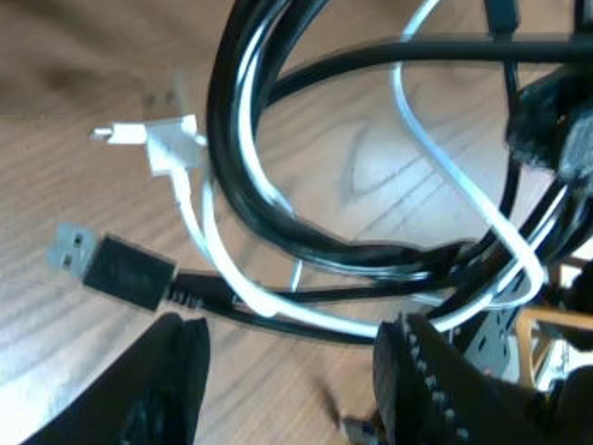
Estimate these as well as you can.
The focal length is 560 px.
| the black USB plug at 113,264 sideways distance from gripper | 45 mm left. |
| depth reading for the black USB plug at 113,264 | 141 mm. |
